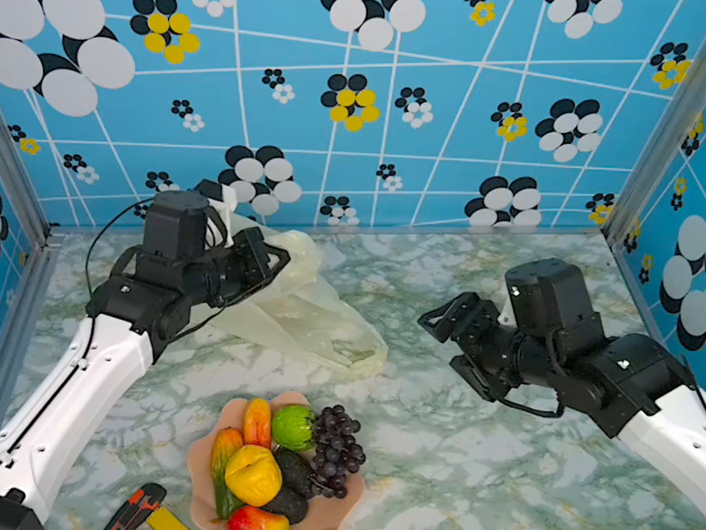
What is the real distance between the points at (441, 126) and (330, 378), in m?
0.497
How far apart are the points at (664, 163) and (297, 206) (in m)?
0.684
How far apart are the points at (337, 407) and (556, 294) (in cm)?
40.5
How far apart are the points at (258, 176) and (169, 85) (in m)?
0.249
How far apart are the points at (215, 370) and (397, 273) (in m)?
0.399
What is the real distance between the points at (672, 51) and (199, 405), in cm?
95.6
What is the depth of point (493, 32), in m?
0.955
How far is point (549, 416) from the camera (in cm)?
59.2
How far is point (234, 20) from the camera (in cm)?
94.2
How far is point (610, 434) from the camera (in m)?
0.521
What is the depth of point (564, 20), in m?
0.937
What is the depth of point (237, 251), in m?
0.699
